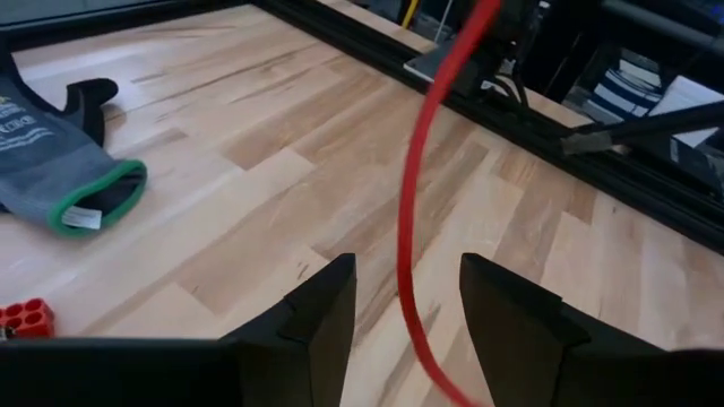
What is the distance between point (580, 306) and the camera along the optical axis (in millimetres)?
309

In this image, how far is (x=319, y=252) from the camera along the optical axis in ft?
0.935

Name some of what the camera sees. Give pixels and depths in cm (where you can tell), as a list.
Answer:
- red cord (407,204)
- green cuff (57,219): 22.3 cm

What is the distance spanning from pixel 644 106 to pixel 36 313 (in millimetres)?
3328

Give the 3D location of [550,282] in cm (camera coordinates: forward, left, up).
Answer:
(32.0, -16.3, -6.6)

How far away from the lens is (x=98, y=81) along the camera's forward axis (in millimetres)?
329

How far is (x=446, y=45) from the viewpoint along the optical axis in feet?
1.883

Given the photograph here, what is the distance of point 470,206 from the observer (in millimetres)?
364

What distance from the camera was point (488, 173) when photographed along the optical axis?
41.0cm

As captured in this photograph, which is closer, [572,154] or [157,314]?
[157,314]

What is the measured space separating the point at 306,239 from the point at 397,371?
0.390ft

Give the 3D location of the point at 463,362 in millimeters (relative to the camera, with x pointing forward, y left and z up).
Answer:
(250, -67, -107)

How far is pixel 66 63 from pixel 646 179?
66.9 cm

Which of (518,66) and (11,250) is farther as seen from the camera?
(518,66)

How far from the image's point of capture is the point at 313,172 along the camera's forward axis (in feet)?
1.132

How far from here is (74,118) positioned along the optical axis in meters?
0.297

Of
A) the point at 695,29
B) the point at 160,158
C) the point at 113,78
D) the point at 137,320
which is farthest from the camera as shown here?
the point at 695,29

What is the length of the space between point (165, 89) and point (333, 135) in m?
0.180
